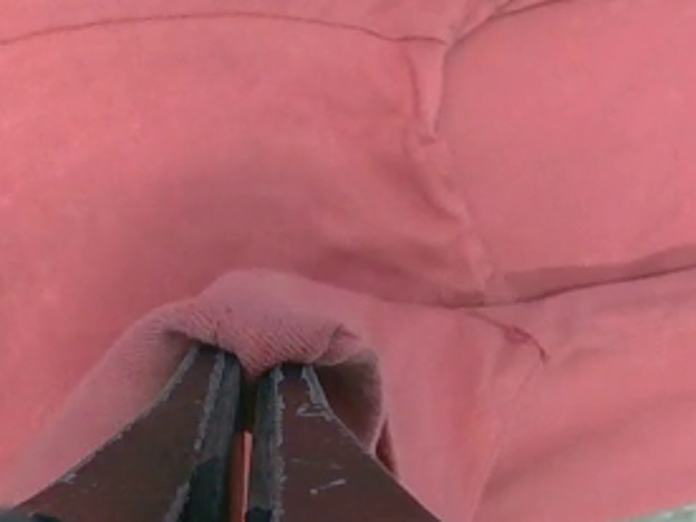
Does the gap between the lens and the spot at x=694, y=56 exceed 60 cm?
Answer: No.
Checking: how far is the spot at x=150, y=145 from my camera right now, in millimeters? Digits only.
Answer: 284
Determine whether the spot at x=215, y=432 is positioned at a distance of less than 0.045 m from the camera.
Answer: No.
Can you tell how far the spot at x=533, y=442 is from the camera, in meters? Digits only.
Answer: 0.338
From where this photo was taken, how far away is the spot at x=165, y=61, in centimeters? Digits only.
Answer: 28.3
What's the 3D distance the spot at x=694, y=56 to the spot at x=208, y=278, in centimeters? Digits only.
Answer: 18.5
